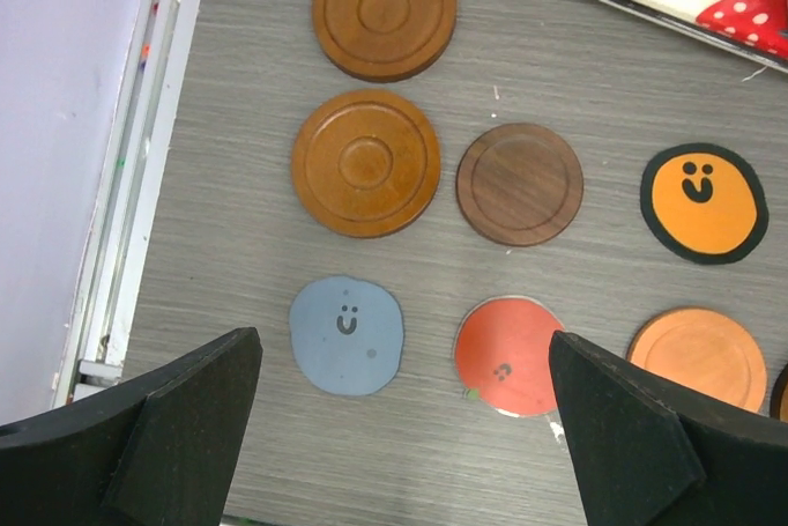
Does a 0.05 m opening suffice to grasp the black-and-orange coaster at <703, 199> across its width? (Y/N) N
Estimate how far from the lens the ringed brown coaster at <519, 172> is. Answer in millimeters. I'd estimate 355 mm.
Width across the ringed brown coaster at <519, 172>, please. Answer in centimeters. Somewhere near 8.9 cm.
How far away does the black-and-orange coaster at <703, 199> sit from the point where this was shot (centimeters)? 34.7 cm, roughly.
